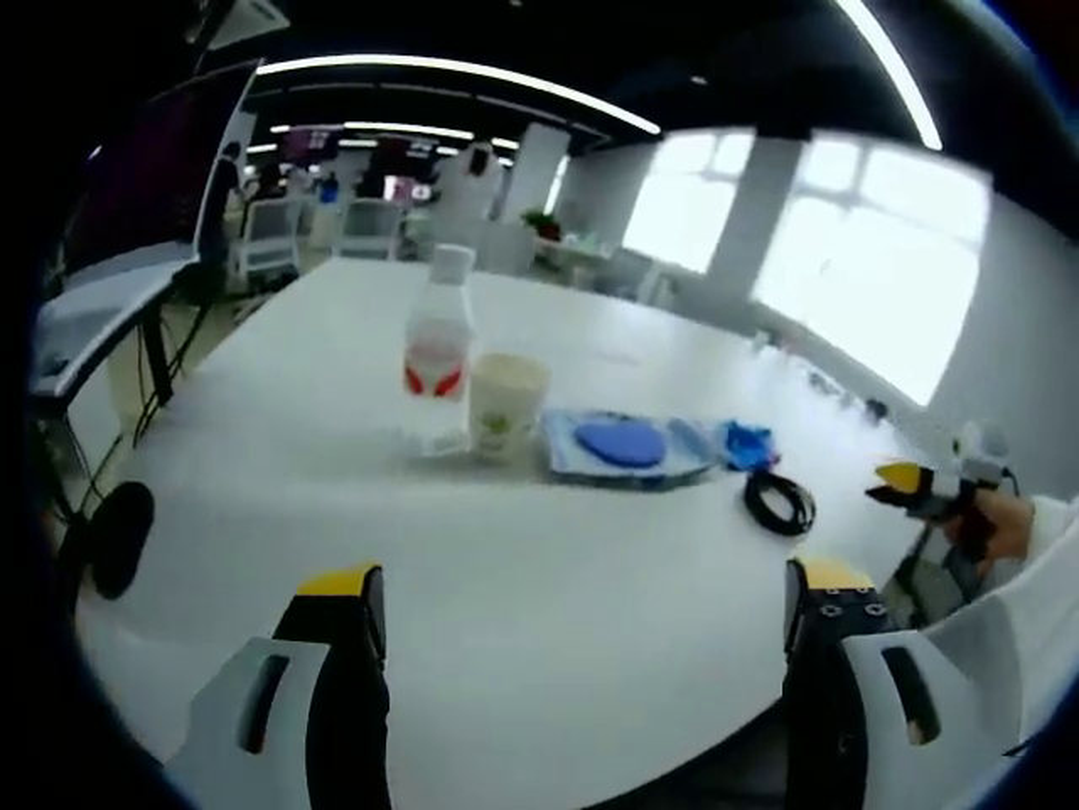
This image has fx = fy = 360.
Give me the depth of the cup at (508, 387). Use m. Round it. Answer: It's 0.28 m away.
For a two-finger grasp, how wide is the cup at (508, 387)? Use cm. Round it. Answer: Just about 6 cm.
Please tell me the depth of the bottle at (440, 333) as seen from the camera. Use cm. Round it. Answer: About 24 cm from the camera.
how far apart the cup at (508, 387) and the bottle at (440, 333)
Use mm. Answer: Just about 68 mm.
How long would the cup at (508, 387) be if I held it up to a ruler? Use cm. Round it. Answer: I'd guess 10 cm.
